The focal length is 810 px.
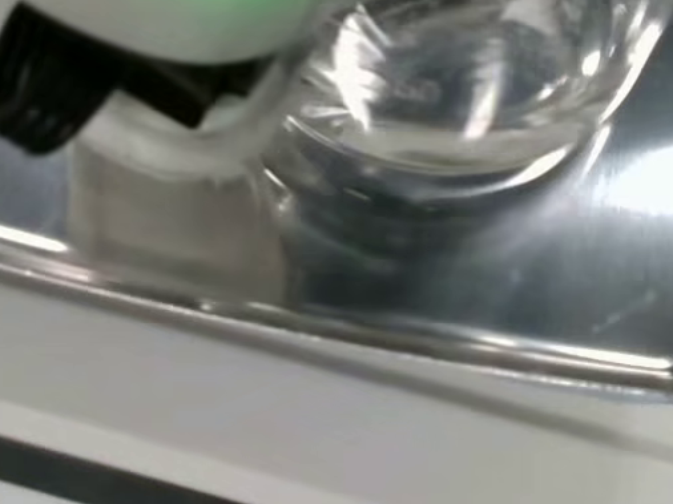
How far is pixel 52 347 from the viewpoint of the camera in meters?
0.120

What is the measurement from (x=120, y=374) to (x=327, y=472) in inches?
1.32

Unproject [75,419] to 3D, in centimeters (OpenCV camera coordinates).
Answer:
(-3.7, 2.4, 11.5)

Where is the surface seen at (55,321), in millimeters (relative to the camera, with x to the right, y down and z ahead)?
(-43, 10, 122)

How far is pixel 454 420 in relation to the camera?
0.390 feet

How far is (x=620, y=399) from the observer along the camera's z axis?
4.80 inches

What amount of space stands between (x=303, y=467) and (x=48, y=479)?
3.6 cm

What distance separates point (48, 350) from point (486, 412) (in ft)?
0.214

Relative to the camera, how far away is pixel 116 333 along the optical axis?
12.2 cm

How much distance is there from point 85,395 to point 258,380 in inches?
0.99

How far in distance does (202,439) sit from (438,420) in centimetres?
3.4

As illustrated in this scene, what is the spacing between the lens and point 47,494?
112mm

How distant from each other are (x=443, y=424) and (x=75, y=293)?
0.059 m

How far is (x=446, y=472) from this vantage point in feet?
0.378

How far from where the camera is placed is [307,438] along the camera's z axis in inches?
4.58

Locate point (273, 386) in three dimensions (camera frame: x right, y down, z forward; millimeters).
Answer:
(-9, 20, 119)

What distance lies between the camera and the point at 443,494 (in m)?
0.114

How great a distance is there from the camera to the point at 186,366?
12.0cm
